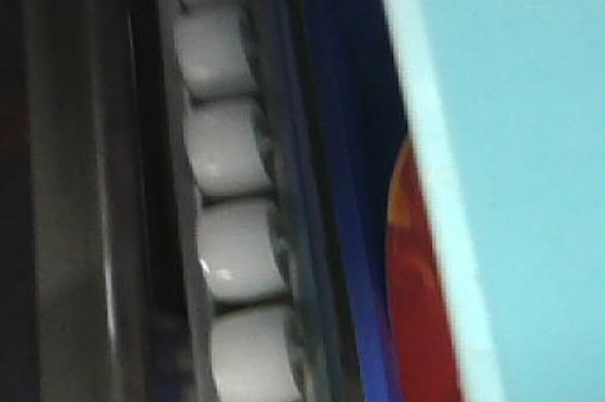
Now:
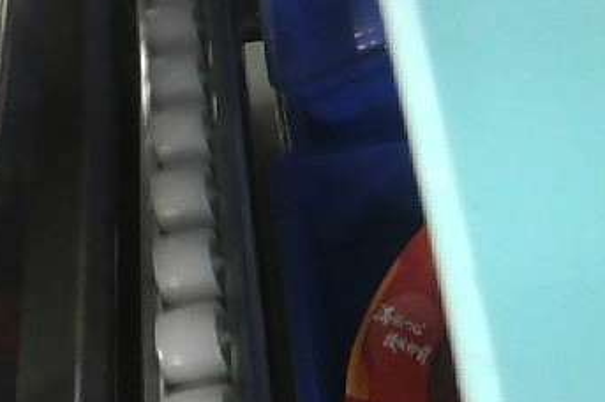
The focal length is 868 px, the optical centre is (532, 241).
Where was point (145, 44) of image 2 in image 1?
out of view
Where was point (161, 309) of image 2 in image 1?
[190, 106]
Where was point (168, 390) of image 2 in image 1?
[203, 205]
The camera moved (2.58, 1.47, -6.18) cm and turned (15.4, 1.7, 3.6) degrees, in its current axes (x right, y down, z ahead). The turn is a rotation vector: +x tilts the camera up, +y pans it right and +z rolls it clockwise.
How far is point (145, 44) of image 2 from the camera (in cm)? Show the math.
Match in image 1: out of view, so can't triangulate
Depth by eye ≈ 44.4 cm
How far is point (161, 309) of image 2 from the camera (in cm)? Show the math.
Match in image 1: (190, 106)
Lens distortion: small
Without the rotation = (190, 106) rotated by (-15.4, -1.7, -3.6) degrees = (160, 363)
Parallax in y = 363 - 309 = 54 px
Pixels from centre = 363 - 241 = 122 px
Depth = (focal length × move down - pixels from centre × move ahead) / parallax = (868 × 1.47 - 122 × (-6.18)) / 54 = (1275.96 - (-753.96)) / 54 = 2029.92 / 54 = 37.6 cm
